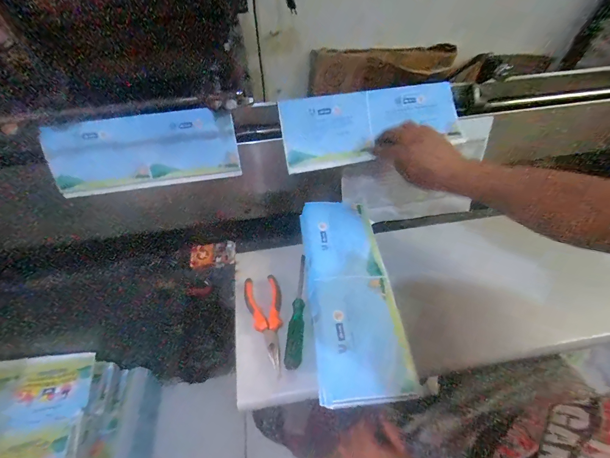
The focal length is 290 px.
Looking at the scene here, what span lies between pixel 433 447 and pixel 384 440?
67 mm

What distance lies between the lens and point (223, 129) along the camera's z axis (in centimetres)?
49.7

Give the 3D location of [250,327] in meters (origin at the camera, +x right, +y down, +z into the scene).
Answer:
(-0.083, 0.149, 0.443)

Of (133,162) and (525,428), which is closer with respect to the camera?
(525,428)

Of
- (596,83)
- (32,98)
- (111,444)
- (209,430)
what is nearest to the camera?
(32,98)

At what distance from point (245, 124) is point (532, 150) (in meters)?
0.56

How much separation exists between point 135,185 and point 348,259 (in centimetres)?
39.3

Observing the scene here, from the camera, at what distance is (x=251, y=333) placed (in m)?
0.44

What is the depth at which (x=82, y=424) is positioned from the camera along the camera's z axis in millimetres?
666

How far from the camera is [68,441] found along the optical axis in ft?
2.03

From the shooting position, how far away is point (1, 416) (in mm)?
609

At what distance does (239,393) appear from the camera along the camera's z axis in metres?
0.39

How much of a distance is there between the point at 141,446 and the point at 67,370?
0.31 metres

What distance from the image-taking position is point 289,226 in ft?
2.17

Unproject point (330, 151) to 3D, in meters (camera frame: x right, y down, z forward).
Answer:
(0.044, -0.133, 0.504)

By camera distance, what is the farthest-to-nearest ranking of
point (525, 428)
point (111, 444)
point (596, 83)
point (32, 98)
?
point (111, 444)
point (596, 83)
point (32, 98)
point (525, 428)

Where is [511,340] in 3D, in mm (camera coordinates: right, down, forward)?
(356, 193, 503)

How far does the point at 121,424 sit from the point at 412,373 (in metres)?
0.82

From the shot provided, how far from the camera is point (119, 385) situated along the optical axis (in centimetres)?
80.2

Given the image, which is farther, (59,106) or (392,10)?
(392,10)

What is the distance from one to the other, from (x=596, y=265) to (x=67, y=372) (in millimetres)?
1071

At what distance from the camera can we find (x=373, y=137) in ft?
1.65

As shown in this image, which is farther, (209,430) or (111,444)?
(209,430)
